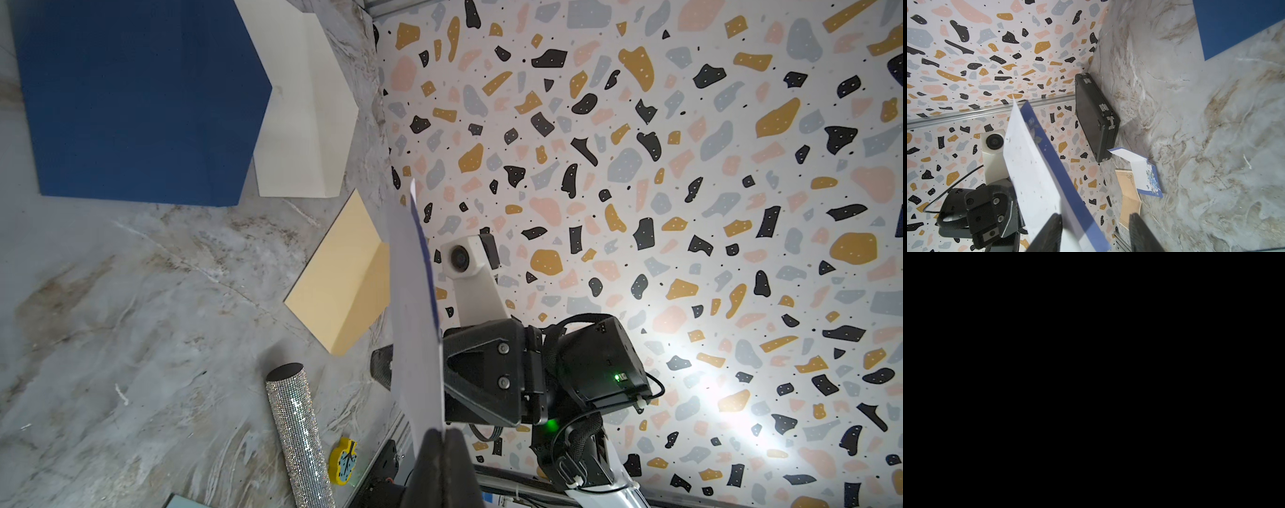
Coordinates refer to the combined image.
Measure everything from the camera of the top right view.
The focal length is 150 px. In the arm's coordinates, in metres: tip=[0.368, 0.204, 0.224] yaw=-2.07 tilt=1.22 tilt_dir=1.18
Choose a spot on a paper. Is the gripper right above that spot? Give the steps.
Paper: at (1041, 175)
Spot straight below the gripper: (1096, 221)
Offset right in the image ≈ -0.035 m
Offset up in the image ≈ 0.012 m
Image right, in the arm's axes = (cos(yaw), sin(yaw)) = (cos(-2.07), sin(-2.07)) = (-0.479, -0.878)
Image up, in the arm's axes = (-sin(yaw), cos(yaw)) = (0.878, -0.479)
Move = offset right × image right + offset up × image up = -0.035 × (-0.479, -0.878) + 0.012 × (0.878, -0.479) = (0.027, 0.025) m
New position = tip + move = (0.368, 0.204) + (0.027, 0.025) = (0.395, 0.229) m
Distance to move = √(0.027² + 0.025²) = 0.037 m
Lined up (within 0.02 m)? 0.037 ≥ 0.02, so no
